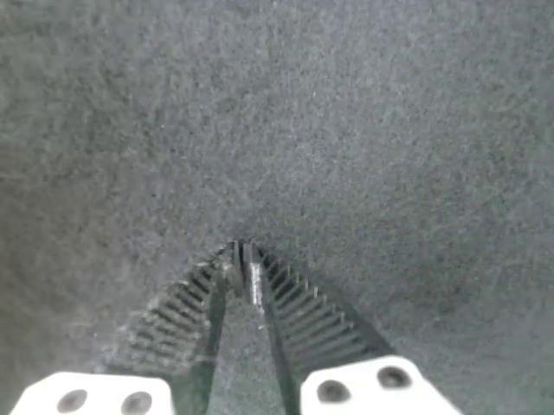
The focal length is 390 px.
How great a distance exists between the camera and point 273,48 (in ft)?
0.34

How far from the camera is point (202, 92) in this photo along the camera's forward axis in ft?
0.35

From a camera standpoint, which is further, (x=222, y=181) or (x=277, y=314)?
(x=222, y=181)

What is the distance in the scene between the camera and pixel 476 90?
4.28 inches

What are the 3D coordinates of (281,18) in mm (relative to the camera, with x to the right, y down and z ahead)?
(3, -48, 103)

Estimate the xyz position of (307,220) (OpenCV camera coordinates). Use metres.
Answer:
(0.011, 0.006, 0.118)

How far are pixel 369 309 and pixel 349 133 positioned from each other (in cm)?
5.7

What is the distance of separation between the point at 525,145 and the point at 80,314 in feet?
0.47

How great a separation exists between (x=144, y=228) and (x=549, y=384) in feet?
0.48

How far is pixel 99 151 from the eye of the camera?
0.11 meters

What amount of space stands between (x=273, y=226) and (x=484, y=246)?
2.56 inches

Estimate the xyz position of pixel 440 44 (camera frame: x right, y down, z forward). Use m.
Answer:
(0.045, -0.042, 0.106)

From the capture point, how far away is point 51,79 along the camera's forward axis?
0.349 feet

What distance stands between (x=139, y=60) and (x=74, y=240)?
0.06 metres

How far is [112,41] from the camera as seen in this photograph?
0.10 metres

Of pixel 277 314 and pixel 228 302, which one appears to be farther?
pixel 228 302

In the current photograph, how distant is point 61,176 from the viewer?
0.371 ft

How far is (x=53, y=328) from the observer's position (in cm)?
12.5

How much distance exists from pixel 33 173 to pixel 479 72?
5.02 inches

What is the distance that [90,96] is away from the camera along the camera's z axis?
0.11 meters
